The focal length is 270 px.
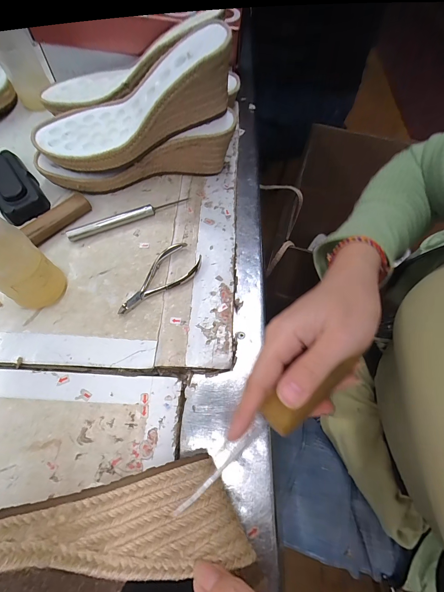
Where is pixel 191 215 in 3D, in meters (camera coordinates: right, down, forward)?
(-0.038, -0.100, 0.336)

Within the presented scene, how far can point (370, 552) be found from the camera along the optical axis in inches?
11.94

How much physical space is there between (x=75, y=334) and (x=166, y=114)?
24.7cm

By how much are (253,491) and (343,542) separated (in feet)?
0.568

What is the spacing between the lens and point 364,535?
304 millimetres

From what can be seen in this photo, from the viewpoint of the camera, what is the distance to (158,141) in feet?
1.012

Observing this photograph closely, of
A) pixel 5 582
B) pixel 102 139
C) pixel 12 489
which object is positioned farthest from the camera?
pixel 102 139

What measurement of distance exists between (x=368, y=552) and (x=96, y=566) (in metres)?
0.311

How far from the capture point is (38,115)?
40.0 centimetres

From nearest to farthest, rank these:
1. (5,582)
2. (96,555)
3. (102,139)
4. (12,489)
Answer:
(5,582), (96,555), (12,489), (102,139)

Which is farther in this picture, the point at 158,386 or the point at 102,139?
the point at 102,139

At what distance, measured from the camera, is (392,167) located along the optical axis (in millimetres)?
288

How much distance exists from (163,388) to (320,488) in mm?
225

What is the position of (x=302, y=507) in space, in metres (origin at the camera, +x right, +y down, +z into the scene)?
(0.091, 0.239, 0.307)

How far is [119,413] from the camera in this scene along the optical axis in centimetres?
24.0

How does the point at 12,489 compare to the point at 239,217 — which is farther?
the point at 239,217

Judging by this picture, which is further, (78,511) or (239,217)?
(239,217)

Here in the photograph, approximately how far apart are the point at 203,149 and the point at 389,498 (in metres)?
0.432

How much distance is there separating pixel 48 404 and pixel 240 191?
0.331 meters

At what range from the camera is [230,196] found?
14.00 inches

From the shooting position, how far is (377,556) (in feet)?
0.990

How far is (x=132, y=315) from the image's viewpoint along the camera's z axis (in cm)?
27.8

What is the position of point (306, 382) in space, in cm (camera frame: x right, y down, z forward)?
(5.4, 5.5, 17.2)
